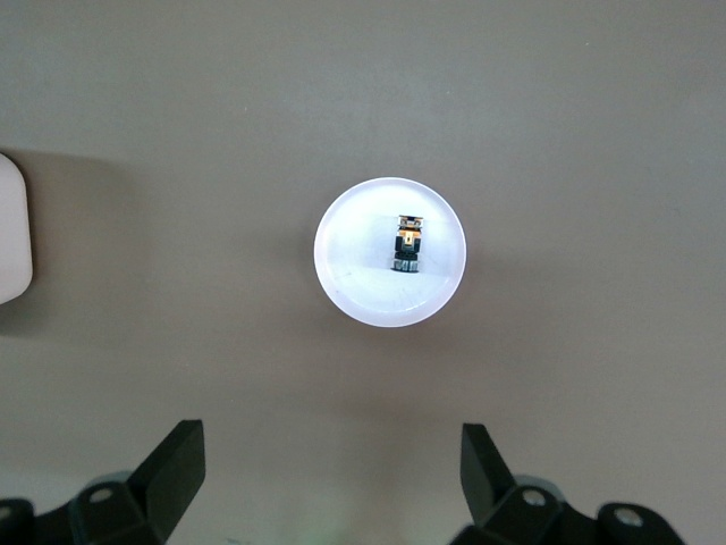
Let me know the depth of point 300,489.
~25.1 in

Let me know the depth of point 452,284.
~21.4 in

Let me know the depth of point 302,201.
~21.5 in

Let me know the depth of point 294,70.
~20.2 in

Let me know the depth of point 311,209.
~21.5 in

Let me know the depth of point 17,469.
~26.2 in

